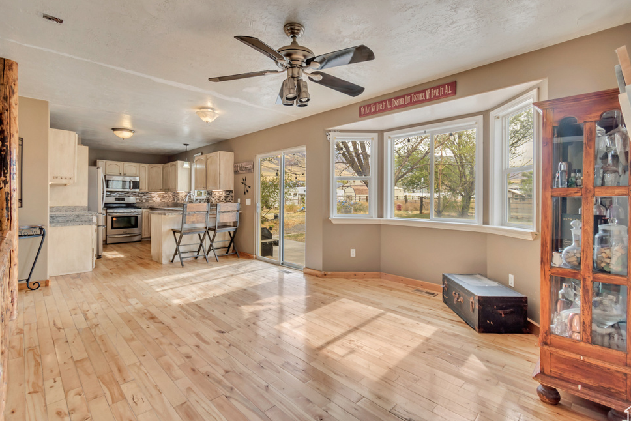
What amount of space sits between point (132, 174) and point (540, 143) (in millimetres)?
8478

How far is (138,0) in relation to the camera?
1932mm

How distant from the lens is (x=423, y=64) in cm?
280

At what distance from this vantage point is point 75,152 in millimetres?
4426

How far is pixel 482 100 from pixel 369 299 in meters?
2.38

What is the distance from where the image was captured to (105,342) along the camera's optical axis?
7.96 ft

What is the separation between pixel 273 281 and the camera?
417 cm

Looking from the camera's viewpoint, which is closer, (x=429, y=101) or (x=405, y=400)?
(x=405, y=400)

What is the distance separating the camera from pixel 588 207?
1.63 m

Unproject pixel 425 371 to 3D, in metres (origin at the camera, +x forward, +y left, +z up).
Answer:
(2.02, -0.73, -1.07)

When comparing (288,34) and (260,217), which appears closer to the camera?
(288,34)

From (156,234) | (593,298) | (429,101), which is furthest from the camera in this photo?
(156,234)

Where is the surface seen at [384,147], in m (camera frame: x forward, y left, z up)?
(4.24, -0.96, 0.88)

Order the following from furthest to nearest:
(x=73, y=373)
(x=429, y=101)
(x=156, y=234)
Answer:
(x=156, y=234) > (x=429, y=101) > (x=73, y=373)

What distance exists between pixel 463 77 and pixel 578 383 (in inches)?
102

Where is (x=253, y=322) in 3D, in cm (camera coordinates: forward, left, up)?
(281, 57, -103)

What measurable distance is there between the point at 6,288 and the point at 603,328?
13.1 feet

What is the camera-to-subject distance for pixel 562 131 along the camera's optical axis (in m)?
1.73

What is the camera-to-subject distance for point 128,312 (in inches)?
120

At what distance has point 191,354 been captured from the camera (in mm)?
2241

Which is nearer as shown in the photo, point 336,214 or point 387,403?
point 387,403

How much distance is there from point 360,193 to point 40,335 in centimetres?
367

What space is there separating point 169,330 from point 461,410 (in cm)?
227
